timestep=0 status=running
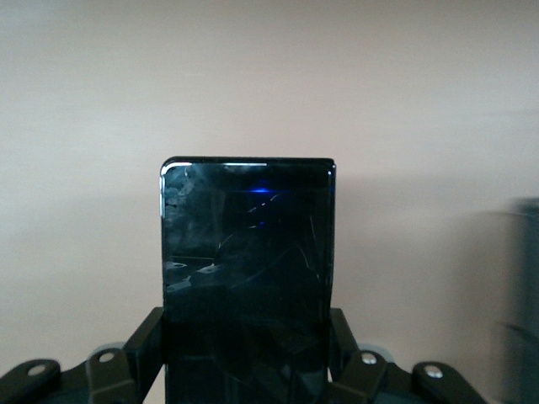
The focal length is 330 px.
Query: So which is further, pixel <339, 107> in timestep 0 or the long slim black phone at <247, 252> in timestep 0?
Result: Pixel <339, 107> in timestep 0.
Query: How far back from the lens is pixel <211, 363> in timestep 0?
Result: ~5.8 inches.
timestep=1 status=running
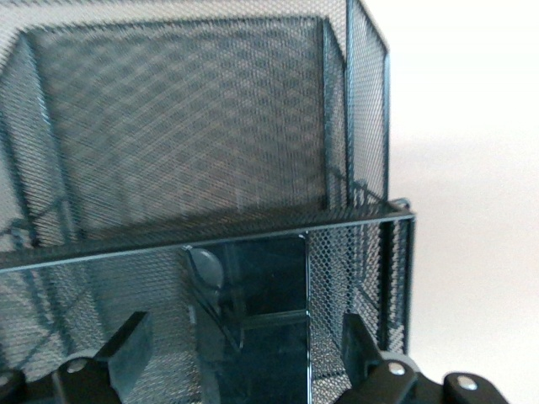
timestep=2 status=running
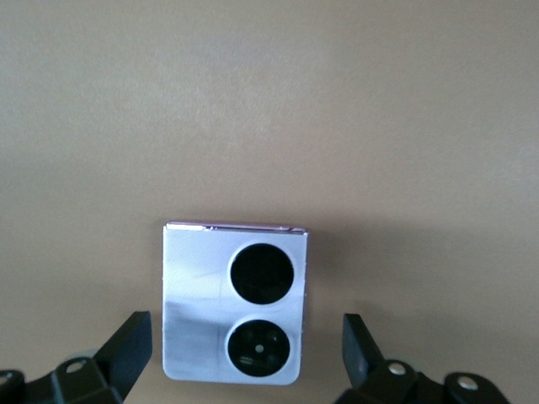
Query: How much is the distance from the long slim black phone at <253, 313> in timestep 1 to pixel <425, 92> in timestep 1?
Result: ~10.4 inches.
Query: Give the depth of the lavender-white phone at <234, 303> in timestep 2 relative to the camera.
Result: ~6.7 inches.
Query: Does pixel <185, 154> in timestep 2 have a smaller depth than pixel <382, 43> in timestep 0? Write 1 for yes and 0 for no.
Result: 1
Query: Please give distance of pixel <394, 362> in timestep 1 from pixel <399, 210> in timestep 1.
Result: ~3.7 inches.
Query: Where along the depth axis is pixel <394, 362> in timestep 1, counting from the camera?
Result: ~4.3 inches.
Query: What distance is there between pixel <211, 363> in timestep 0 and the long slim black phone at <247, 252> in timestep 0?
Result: ~2.1 inches.
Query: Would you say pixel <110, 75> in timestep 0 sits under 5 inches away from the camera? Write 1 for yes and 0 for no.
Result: 0
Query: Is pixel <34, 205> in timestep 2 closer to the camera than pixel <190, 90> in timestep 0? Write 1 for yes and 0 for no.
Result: 1
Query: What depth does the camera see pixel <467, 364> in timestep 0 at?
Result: ~13.7 inches.
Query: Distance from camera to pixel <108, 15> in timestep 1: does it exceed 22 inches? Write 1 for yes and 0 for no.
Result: 0
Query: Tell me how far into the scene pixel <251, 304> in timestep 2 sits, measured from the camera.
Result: ~6.7 inches.
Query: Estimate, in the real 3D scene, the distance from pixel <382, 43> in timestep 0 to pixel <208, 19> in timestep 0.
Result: ~6.3 inches.
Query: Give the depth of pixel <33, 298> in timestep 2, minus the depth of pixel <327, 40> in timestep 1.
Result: -3.4 inches.
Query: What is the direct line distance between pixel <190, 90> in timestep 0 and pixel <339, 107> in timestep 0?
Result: ~5.4 inches.
